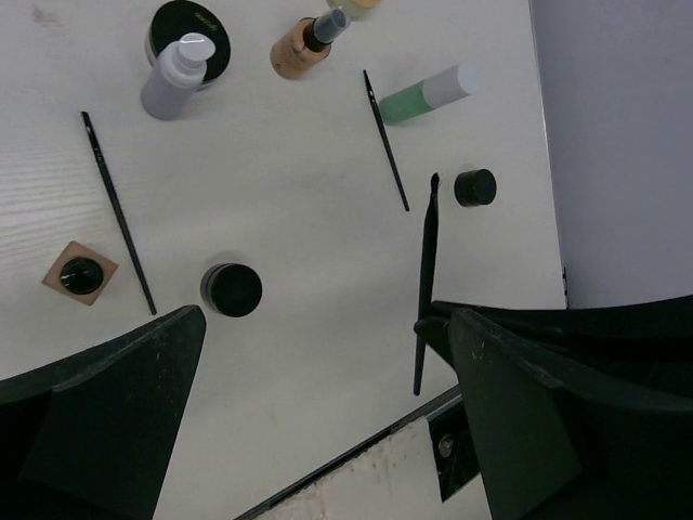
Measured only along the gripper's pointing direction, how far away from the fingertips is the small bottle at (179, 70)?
7.3 inches
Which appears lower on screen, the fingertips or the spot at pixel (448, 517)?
The spot at pixel (448, 517)
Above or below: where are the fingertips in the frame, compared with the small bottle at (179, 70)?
Below
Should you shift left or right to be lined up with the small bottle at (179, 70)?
Left
